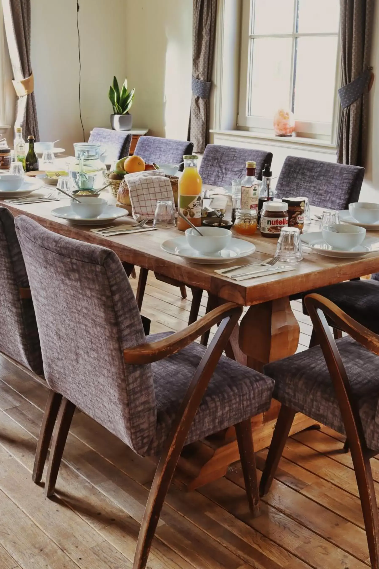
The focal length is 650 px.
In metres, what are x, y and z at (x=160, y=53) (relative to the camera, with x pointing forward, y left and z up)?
(5.22, 0.23, 1.85)

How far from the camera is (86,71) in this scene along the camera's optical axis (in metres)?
5.36

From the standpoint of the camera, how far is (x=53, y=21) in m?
5.06

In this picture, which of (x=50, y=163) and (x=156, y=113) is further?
(x=156, y=113)

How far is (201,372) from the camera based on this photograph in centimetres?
151

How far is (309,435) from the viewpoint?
2204 millimetres

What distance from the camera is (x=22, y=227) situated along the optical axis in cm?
154

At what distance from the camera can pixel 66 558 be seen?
5.22ft

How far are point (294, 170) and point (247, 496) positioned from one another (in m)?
1.55

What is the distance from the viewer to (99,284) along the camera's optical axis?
132 cm

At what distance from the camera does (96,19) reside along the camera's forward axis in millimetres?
5299

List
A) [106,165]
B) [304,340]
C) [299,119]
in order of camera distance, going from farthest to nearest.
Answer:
1. [299,119]
2. [106,165]
3. [304,340]

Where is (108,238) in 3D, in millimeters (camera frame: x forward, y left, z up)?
(1964, 245, 139)

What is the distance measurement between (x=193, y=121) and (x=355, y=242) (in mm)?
3302

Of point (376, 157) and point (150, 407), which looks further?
point (376, 157)

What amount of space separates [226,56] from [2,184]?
101 inches

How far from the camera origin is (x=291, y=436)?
2.20 metres

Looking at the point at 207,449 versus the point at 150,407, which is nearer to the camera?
the point at 150,407

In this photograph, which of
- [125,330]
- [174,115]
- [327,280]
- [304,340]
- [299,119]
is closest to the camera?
[125,330]

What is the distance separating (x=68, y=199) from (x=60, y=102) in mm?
3000

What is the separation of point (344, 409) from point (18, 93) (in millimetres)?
4211

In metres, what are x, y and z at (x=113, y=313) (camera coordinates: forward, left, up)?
(1.35, 0.16, -0.06)

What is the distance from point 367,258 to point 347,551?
755mm
